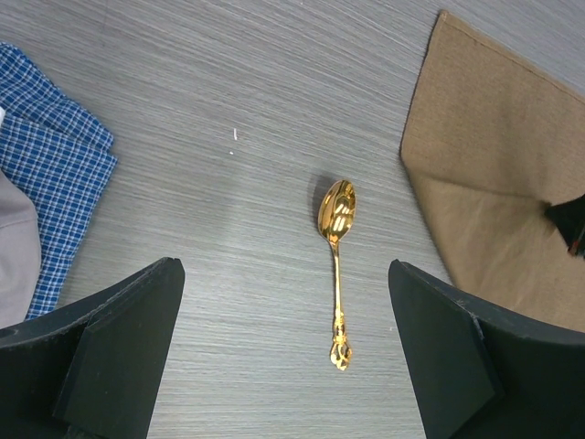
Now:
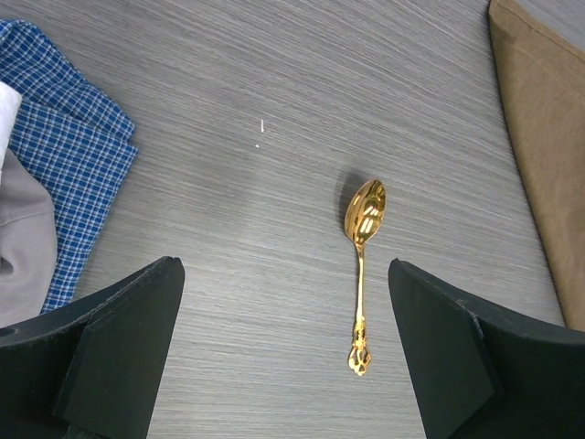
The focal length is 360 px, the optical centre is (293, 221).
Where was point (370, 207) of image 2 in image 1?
[341, 205]
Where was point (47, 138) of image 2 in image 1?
[29, 150]
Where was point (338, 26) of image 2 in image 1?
[302, 40]
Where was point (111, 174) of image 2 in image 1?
[92, 182]
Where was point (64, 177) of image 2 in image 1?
[46, 187]
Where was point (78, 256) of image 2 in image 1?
[61, 262]
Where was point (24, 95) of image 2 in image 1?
[6, 111]
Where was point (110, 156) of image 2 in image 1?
[90, 166]
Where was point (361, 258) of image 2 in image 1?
[336, 256]
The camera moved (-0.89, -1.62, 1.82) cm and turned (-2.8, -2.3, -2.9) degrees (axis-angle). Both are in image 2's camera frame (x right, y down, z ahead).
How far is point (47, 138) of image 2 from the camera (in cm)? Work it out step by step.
Match in image 1: (29, 150)
Lens distortion: small
Corrected for the turn = (29, 150) rotated by (2.8, 2.3, 2.9) degrees = (52, 121)
Shift in y = 121 - 138 = -17 px
Pixels from centre = 121 - 221 = -100 px
Depth = (focal length × move down - pixels from centre × move ahead) / shift = (360 × (-1.62) - (-100) × 1.82) / (-17) = (-583.2 - (-182)) / (-17) = -401.2 / (-17) = 23.6 cm
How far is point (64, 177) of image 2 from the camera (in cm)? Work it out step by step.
Match in image 1: (46, 187)
Lens distortion: small
Corrected for the turn = (46, 187) rotated by (2.8, 2.3, 2.9) degrees = (68, 158)
Shift in y = 158 - 177 = -19 px
Pixels from centre = 158 - 221 = -63 px
Depth = (focal length × move down - pixels from centre × move ahead) / shift = (360 × (-1.62) - (-63) × 1.82) / (-19) = (-583.2 - (-114.66)) / (-19) = -468.54 / (-19) = 24.7 cm
